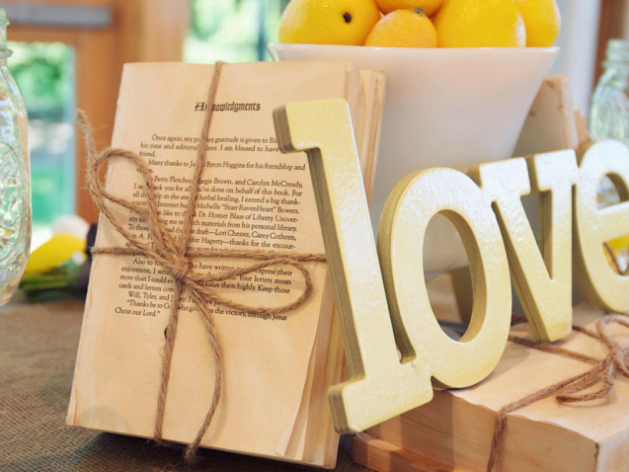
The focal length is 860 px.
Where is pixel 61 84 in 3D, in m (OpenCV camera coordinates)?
(-0.65, -0.39, 2.18)

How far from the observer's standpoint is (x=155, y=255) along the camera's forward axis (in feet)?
2.14

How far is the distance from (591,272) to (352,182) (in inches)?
12.9

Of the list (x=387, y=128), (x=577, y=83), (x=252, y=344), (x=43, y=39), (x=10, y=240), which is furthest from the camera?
(x=577, y=83)

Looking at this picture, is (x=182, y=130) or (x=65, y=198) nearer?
(x=182, y=130)

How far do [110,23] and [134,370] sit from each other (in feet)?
5.52

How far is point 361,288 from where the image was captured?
558 mm

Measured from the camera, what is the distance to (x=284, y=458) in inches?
23.8

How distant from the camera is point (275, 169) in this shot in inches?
25.7

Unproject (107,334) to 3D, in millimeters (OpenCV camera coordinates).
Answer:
(-162, 77, 664)

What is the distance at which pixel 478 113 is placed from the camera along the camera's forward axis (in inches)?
30.2

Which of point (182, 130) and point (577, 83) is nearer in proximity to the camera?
point (182, 130)

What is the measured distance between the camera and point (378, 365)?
556 mm

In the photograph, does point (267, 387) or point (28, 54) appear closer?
point (267, 387)

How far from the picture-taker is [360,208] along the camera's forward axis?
57cm

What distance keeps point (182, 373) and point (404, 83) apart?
0.31 m

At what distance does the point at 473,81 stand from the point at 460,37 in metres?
0.04

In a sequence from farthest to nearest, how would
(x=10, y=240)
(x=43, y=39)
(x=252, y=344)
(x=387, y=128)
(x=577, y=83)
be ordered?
(x=577, y=83) → (x=43, y=39) → (x=387, y=128) → (x=252, y=344) → (x=10, y=240)

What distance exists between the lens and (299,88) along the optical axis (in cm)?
66

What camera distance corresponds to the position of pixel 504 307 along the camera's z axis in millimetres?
666

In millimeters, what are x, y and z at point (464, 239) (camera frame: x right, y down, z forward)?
(115, 3, 660)

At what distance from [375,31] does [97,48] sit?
1601 mm

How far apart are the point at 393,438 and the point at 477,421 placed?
0.08 m
